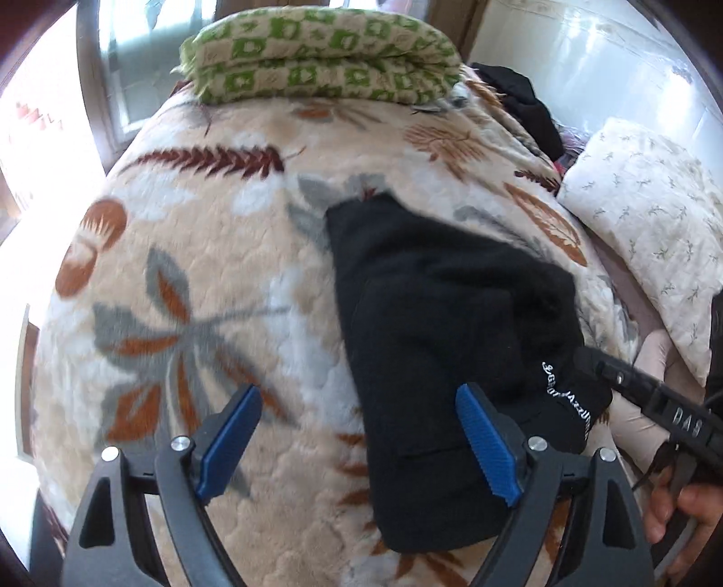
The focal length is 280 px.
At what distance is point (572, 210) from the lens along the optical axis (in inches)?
13.05

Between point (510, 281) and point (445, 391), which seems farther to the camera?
point (510, 281)

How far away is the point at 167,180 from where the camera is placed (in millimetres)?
208

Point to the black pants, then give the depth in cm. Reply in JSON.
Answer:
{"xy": [443, 325], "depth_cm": 13.1}

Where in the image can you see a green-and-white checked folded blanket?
(316, 59)

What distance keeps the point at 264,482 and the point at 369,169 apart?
284mm

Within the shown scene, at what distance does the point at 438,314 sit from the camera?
0.133 m

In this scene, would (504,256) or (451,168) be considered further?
(451,168)

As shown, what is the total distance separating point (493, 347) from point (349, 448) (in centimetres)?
9.4

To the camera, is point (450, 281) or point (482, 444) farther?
point (450, 281)

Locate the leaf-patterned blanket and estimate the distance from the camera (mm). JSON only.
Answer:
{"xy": [204, 253], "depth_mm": 176}

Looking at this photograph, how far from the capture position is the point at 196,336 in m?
0.148

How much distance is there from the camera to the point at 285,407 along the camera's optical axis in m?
0.142

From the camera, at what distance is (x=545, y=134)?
367 mm

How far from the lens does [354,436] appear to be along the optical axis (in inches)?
5.63

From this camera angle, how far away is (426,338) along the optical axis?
12.6cm

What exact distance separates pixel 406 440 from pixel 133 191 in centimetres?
32.2

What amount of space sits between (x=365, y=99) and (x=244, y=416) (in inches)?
19.64

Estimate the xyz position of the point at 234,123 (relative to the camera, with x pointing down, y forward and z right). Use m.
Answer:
(-0.238, 0.268, -0.155)

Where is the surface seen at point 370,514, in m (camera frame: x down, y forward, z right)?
(0.110, 0.120, 0.007)
